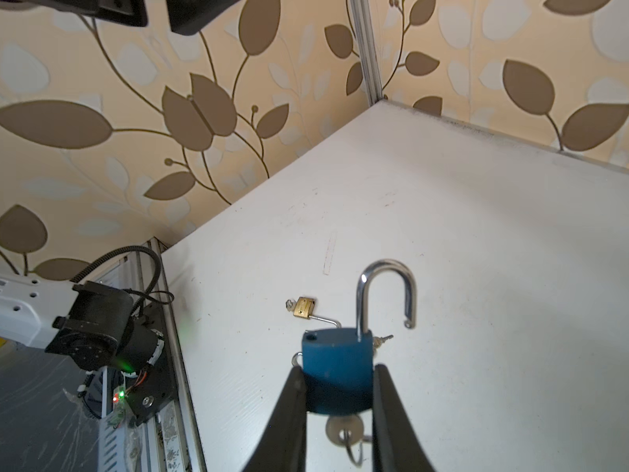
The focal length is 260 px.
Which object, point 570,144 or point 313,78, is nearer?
point 570,144

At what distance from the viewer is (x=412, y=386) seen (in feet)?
1.01

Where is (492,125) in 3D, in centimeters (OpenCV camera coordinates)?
(39.5, -22.9, 54.1)

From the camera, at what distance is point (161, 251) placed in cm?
69.2

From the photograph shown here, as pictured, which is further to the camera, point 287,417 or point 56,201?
point 56,201

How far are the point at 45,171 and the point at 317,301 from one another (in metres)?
0.57

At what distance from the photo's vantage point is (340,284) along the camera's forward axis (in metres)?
0.43

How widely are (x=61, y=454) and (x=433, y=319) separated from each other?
0.56 m

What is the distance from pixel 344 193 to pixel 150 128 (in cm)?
43.2

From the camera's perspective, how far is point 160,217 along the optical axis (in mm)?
695

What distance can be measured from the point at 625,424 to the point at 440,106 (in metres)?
0.63

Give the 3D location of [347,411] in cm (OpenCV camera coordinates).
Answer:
(1.2, 5.6, 9.0)

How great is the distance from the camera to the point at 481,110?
54.3 cm

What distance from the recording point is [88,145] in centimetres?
56.0

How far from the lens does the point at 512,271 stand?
0.34 m

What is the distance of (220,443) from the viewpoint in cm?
35.6

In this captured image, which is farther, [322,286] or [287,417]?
[322,286]
